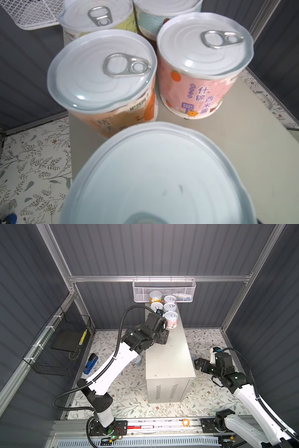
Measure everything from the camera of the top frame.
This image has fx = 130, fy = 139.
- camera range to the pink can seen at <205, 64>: 8.8 cm
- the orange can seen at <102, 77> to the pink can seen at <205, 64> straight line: 7.4 cm
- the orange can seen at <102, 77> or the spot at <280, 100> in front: the orange can seen at <102, 77>
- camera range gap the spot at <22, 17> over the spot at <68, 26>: 10.9 cm
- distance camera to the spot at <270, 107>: 45.7 cm
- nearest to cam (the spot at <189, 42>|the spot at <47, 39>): the spot at <189, 42>
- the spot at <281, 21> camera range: 45.7 cm
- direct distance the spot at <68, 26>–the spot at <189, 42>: 11.0 cm
